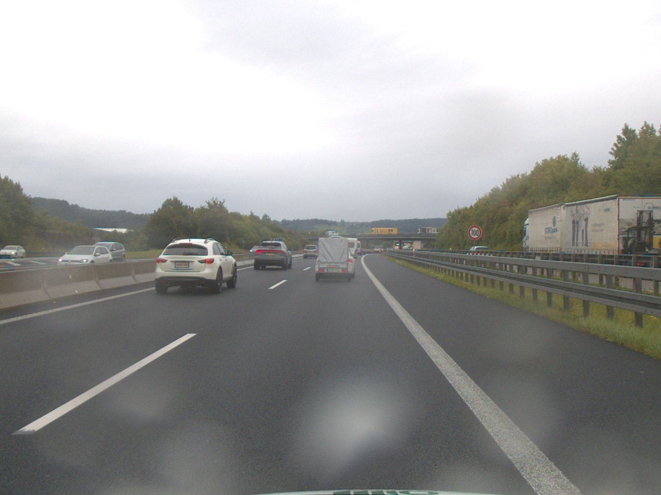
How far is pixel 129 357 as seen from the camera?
29.7 ft

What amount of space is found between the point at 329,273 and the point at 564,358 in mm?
19362

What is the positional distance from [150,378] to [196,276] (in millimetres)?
11961

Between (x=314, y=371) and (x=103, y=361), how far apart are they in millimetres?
2733

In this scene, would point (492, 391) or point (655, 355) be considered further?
point (655, 355)

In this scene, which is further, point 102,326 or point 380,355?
point 102,326

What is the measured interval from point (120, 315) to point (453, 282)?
1691 cm

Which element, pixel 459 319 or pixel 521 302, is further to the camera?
pixel 521 302

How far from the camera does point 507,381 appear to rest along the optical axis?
7.49 metres

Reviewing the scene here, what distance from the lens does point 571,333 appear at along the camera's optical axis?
38.5ft

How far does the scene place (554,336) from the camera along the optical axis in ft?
36.9

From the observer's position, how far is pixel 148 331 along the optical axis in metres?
11.7

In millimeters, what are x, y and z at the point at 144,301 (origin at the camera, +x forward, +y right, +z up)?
(18183, -5008, -1384)

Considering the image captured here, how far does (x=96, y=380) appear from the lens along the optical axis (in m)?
7.49

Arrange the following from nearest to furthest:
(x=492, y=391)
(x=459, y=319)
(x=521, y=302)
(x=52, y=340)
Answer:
(x=492, y=391)
(x=52, y=340)
(x=459, y=319)
(x=521, y=302)

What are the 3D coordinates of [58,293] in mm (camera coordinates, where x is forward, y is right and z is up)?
(17534, -7051, -1133)

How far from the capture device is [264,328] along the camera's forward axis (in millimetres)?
12389

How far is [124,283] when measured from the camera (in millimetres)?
22629

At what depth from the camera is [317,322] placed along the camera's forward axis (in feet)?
43.1

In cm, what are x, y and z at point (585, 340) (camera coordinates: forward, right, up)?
(1088, 421, -146)

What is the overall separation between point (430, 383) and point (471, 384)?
0.44 metres

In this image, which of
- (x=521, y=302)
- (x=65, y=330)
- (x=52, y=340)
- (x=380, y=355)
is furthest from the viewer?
(x=521, y=302)

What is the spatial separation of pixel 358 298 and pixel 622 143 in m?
54.8
